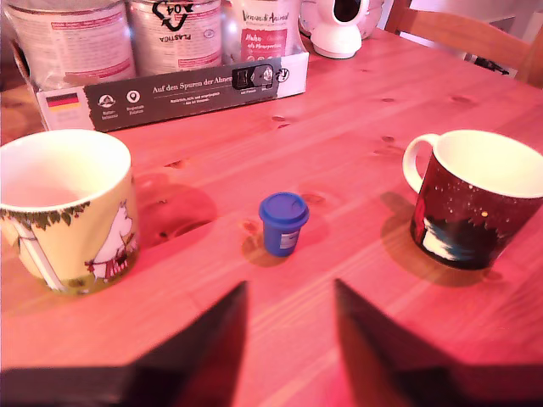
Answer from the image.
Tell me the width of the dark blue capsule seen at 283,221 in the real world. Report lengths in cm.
About 3.1 centimeters across.

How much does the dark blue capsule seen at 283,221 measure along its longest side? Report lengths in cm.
Best guess, 4.7 centimeters.

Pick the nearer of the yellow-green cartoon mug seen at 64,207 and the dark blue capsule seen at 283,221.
The nearer one is the yellow-green cartoon mug.

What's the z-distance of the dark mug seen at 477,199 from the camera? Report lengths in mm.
Looks like 248 millimeters.

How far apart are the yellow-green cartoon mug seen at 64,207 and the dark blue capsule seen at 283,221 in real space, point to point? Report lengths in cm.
Roughly 13.1 centimeters.

